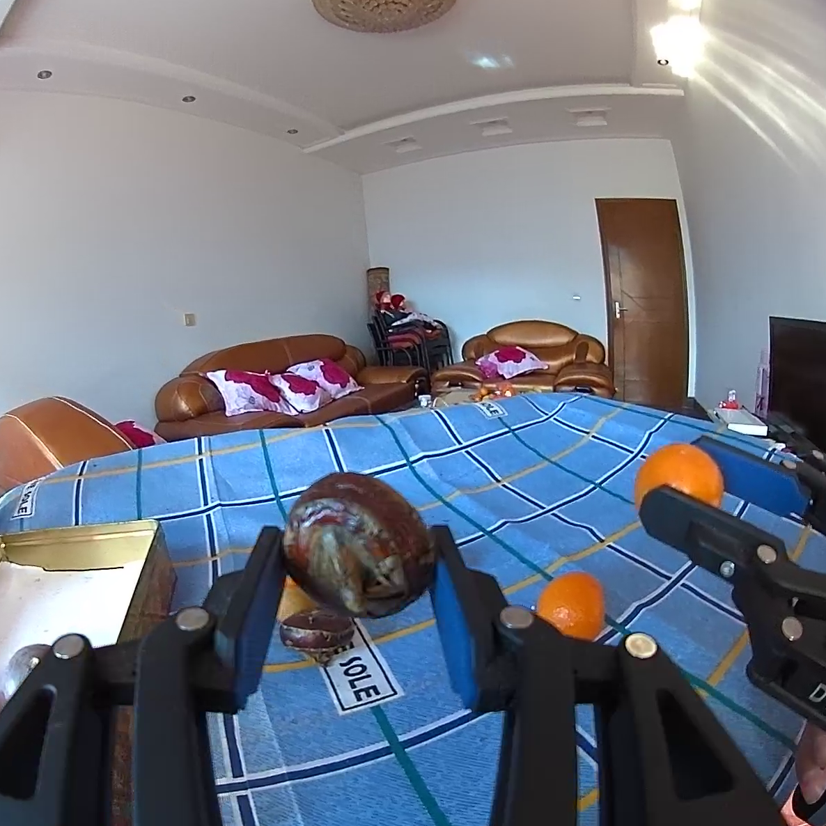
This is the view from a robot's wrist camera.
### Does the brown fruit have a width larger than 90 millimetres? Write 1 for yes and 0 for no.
0

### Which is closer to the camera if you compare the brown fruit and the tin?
The brown fruit.

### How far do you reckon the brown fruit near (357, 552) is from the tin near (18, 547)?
Approx. 385 millimetres.

